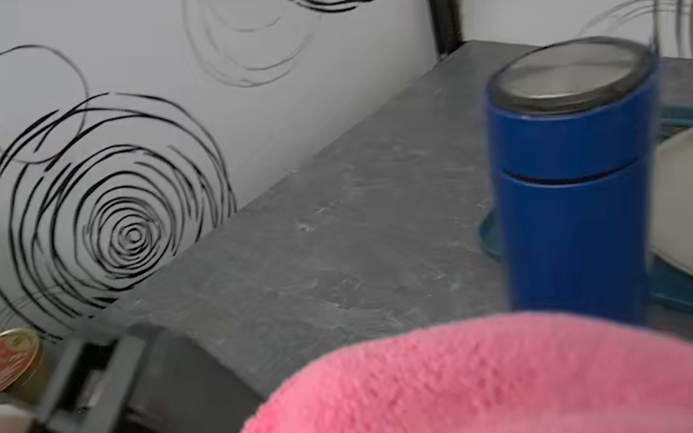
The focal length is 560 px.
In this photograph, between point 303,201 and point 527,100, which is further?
point 303,201

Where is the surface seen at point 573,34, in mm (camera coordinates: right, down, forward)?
(272, -207, 784)

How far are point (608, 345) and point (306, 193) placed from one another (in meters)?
0.593

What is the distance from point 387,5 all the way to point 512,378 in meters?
0.809

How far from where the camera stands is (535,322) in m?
0.093

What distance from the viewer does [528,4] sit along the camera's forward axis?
0.815 metres

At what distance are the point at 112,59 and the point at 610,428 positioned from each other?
2.111ft

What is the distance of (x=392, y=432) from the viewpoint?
7.3cm

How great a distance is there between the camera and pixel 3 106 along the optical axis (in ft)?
1.795

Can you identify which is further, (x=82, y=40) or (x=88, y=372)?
(x=82, y=40)

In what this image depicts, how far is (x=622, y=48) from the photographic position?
0.850ft

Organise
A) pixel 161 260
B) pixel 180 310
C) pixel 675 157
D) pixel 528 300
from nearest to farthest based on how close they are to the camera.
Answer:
pixel 528 300, pixel 675 157, pixel 180 310, pixel 161 260

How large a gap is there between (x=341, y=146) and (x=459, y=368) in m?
0.659

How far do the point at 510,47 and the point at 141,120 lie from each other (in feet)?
1.611

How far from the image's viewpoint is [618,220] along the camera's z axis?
263 mm

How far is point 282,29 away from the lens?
74.1cm

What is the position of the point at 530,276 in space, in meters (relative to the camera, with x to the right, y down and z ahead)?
(0.085, 0.028, 0.289)

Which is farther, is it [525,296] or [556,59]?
[525,296]

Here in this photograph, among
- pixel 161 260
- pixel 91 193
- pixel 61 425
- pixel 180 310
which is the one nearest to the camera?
pixel 61 425

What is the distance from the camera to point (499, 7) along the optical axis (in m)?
0.848

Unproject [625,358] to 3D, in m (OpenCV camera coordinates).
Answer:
(0.037, 0.019, 0.084)

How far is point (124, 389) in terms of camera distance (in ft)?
0.378

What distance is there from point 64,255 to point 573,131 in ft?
1.897
